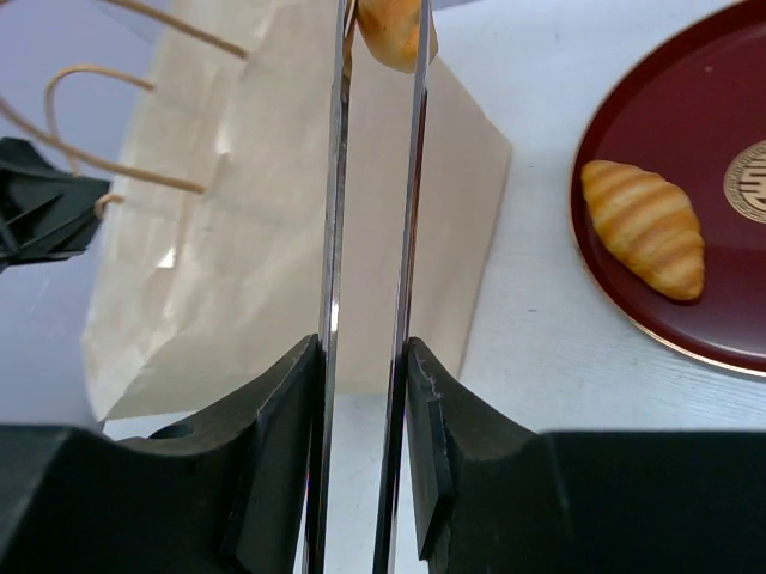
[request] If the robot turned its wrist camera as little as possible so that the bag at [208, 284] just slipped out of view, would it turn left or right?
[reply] Right
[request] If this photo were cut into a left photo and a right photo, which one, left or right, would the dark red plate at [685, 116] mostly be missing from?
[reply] Left
